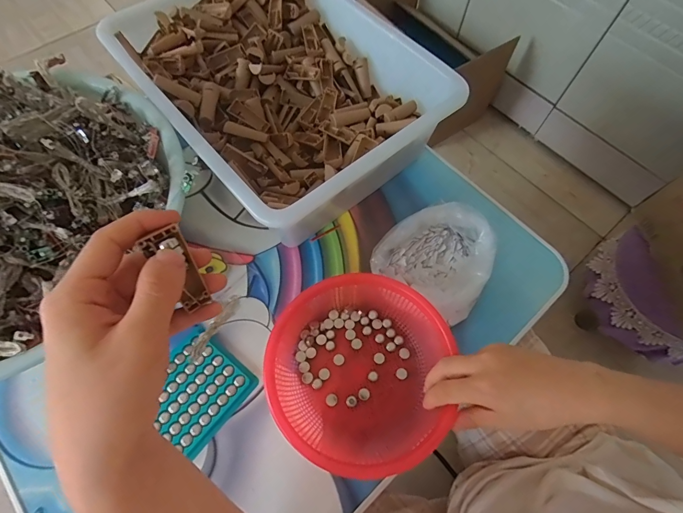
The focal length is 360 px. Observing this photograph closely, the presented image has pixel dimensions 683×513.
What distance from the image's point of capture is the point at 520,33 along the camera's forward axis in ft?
3.25

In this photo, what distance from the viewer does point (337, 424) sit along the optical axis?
35.7cm

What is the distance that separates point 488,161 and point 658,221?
0.53 metres

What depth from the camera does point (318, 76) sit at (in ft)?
1.52

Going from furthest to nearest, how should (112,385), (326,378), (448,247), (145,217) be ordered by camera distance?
(448,247)
(326,378)
(145,217)
(112,385)

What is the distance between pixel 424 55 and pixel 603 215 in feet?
2.91

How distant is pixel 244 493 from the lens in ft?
1.09

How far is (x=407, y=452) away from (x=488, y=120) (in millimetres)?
1152

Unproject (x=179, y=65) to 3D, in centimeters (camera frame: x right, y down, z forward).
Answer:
(-19.2, -22.6, 43.2)

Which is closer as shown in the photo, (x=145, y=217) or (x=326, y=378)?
(x=145, y=217)

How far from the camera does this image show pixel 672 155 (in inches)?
34.16

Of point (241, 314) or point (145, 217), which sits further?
point (241, 314)

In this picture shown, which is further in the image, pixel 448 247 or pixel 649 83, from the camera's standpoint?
pixel 649 83

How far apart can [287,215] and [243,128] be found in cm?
14.4

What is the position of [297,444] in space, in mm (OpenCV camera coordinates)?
(-37, 160, 310)

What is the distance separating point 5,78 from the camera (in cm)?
35.6

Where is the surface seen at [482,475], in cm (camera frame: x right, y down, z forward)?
(16.5, 25.7, 42.7)

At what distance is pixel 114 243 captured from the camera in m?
0.18

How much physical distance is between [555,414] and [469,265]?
17.8 centimetres

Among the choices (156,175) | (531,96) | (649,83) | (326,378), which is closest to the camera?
(156,175)

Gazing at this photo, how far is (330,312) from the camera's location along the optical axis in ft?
1.32

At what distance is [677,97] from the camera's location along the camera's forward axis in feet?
2.60

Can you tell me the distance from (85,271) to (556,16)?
3.743 ft
